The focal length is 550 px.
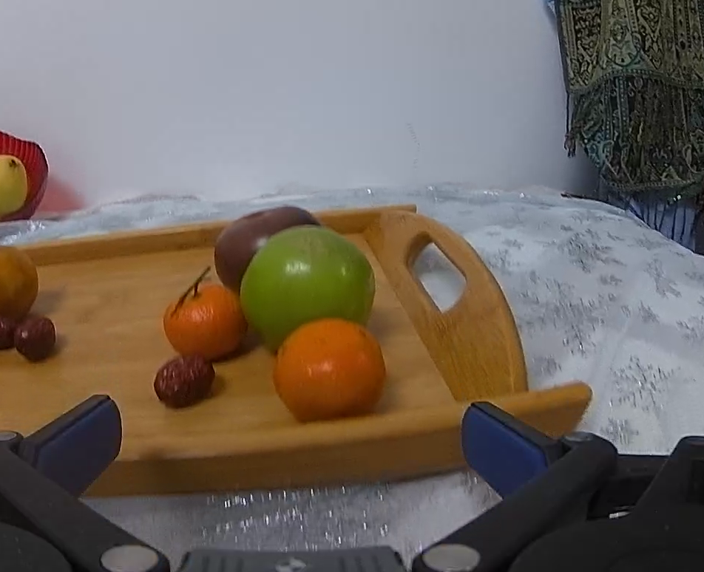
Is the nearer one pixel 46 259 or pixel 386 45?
pixel 46 259

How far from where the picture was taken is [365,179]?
0.739 metres

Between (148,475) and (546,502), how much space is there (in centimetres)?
13.9

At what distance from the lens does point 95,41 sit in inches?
24.62

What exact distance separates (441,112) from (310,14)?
0.218 m

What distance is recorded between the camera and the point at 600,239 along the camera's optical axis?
42.3 centimetres

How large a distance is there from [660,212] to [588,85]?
0.609 feet

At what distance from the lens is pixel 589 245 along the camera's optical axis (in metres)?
0.406

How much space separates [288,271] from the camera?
227 millimetres

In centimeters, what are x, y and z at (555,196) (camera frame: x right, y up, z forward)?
(22.5, 9.6, 57.3)

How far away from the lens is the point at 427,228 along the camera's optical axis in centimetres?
33.0

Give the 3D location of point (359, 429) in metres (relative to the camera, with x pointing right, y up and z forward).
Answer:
(0.003, -0.047, 0.177)

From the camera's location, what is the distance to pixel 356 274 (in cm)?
23.0

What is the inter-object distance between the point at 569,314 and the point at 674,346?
65 millimetres

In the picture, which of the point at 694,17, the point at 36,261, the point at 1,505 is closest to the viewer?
the point at 1,505

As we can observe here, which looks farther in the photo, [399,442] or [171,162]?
[171,162]

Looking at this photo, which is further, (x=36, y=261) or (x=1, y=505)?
(x=36, y=261)

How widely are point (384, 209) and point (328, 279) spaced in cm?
19.6

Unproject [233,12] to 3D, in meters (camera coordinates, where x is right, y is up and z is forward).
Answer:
(-0.146, 0.353, 0.636)

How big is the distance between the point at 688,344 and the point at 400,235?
0.193 meters

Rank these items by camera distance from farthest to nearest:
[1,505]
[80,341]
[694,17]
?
1. [694,17]
2. [80,341]
3. [1,505]

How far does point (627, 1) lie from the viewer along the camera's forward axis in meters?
0.549

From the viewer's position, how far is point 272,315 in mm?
231
